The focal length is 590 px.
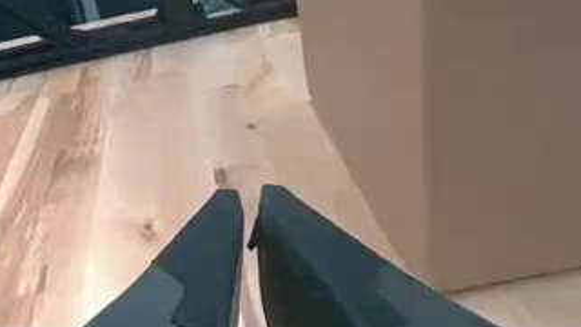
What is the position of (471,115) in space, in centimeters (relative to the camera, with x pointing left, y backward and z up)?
(-7.2, -25.7, 2.1)

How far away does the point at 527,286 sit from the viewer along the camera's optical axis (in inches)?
12.24

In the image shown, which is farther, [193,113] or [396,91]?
[193,113]

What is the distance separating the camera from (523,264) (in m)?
0.31

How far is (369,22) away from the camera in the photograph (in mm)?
293

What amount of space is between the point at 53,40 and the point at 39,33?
2.1 cm

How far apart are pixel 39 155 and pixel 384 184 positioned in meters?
0.32

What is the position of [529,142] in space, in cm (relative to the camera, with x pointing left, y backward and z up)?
(-9.9, -26.9, 1.0)

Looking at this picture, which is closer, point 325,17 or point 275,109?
point 325,17

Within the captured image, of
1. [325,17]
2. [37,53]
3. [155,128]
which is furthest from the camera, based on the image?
[37,53]

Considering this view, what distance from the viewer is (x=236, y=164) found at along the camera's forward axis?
448mm

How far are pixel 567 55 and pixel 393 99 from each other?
7.2 cm

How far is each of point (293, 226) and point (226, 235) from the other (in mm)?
11

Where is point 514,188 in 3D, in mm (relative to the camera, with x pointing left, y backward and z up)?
(-96, -281, -10)

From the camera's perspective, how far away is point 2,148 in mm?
521

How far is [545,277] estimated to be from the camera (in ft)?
1.03

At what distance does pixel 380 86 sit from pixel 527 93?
0.07 metres

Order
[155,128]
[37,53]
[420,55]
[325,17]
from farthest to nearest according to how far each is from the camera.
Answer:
[37,53]
[155,128]
[325,17]
[420,55]

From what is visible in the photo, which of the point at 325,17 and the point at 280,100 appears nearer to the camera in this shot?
the point at 325,17

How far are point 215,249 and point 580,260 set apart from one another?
276mm

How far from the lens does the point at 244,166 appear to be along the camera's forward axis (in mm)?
444

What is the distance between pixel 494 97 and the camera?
9.98 inches

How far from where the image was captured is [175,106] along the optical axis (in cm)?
55.1
